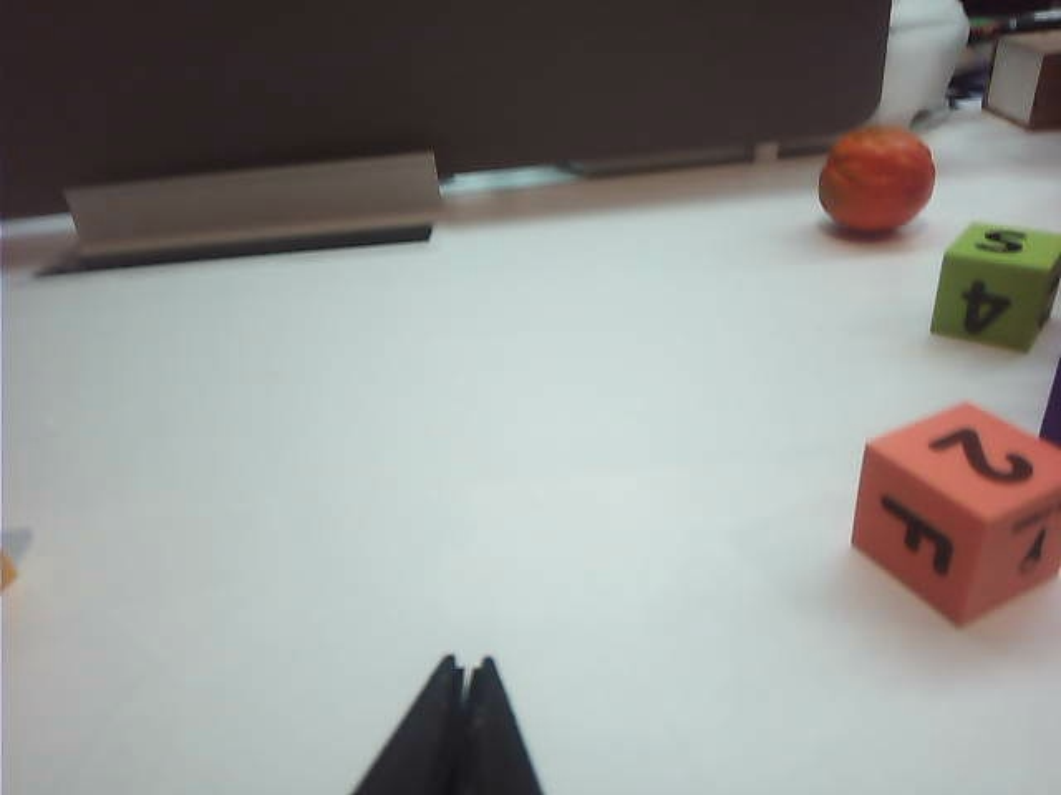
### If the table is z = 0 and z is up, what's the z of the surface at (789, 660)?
0.0 centimeters

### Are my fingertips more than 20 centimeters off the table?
Nope

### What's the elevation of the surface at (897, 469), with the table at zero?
4.8 centimeters

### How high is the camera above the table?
22.2 centimeters

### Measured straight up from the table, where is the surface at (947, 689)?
0.0 centimeters

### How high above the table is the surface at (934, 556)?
2.3 centimeters

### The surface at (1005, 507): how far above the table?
5.1 centimeters

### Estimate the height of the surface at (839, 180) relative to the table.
4.4 centimeters

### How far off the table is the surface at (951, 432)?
5.1 centimeters

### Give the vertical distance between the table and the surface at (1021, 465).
5.1 centimeters

